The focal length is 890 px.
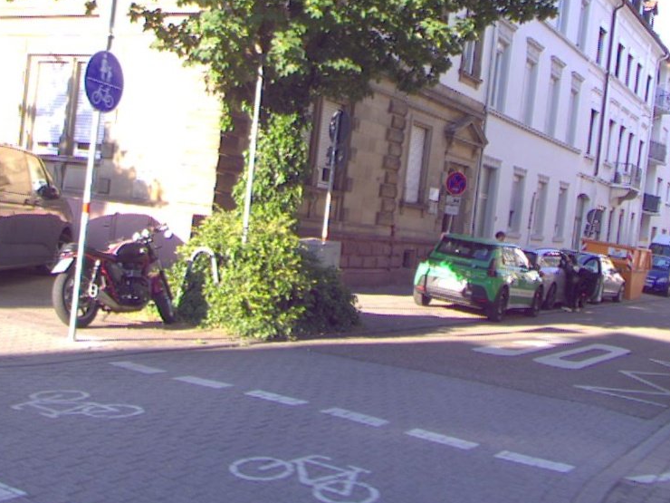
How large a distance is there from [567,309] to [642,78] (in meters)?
25.8

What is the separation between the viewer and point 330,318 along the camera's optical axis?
1244 cm

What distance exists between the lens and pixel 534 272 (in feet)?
63.1

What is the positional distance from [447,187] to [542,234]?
413 inches

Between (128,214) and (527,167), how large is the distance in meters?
18.6

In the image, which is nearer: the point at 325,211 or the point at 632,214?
the point at 325,211

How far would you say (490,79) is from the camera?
26165 mm

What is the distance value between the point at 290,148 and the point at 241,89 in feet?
3.42

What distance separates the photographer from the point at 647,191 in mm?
51335

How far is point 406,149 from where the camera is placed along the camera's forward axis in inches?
863

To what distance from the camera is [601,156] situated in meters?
38.8

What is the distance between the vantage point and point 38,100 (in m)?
17.5

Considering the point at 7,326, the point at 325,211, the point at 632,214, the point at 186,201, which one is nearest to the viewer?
the point at 7,326

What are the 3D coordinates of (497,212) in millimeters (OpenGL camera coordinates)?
(5097, 1185, -28341)

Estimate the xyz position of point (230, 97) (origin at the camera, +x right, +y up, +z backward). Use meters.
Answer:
(-1.44, 2.03, -12.10)

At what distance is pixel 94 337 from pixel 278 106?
4322 millimetres

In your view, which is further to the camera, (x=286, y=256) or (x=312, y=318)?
(x=312, y=318)

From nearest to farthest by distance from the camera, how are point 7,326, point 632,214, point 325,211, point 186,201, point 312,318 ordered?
1. point 7,326
2. point 312,318
3. point 186,201
4. point 325,211
5. point 632,214

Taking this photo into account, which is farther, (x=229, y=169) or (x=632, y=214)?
(x=632, y=214)

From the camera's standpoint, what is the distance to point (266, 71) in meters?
12.6

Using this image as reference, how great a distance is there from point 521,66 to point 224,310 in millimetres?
20354

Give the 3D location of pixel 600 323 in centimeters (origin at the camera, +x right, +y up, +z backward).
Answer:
(592, -152, -2027)

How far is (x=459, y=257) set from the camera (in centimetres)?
1746
